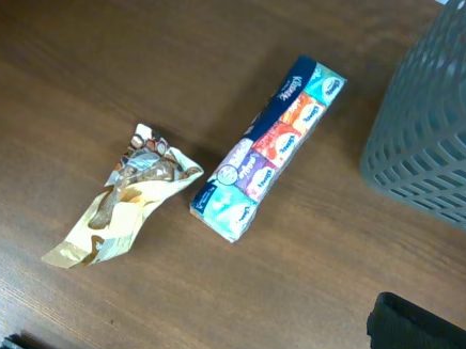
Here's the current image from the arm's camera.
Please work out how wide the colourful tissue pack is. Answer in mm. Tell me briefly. Just about 67 millimeters.
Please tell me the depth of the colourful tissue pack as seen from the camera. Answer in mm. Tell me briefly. Roughly 420 millimeters.
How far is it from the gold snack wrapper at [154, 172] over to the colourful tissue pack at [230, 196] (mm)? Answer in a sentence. I'd say 98 millimeters.
